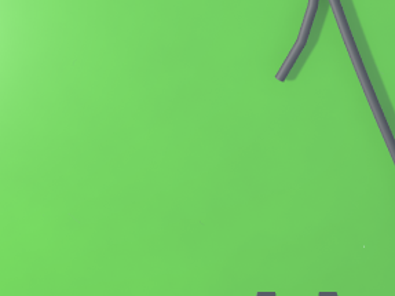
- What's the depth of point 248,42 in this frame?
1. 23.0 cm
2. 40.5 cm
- 2
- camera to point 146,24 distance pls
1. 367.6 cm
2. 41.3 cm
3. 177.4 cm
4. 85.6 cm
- 2
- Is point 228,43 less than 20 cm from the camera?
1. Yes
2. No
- 2
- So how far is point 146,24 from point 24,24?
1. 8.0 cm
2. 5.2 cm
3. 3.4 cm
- 1
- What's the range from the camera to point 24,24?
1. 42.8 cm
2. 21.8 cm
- 1
